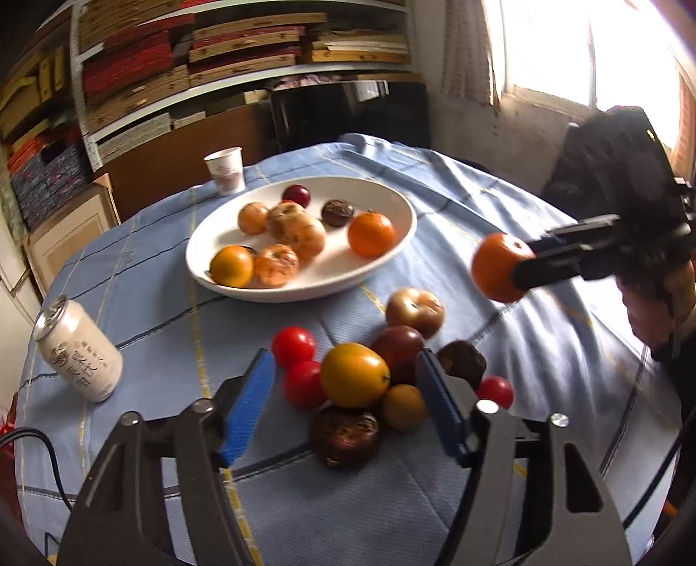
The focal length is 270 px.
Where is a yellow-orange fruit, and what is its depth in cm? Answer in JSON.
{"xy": [355, 374], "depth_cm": 13.1}
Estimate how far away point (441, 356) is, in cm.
15.2
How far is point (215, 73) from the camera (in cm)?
83.1
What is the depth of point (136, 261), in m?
0.33
